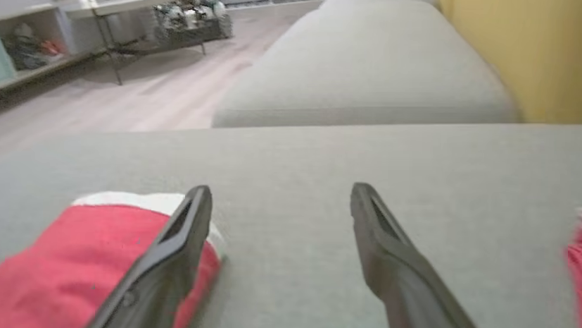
### Check which of the spot at pixel (90, 25) and the garment at (58, 291) is farther from the camera. Format: JSON
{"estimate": "spot at pixel (90, 25)"}

### Check which of the spot at pixel (579, 120) and the spot at pixel (172, 89) is farther from the camera. Format: JSON
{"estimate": "spot at pixel (172, 89)"}

### Check which of the spot at pixel (180, 48) and the spot at pixel (53, 242) is farther from the camera. Format: JSON
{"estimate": "spot at pixel (180, 48)"}

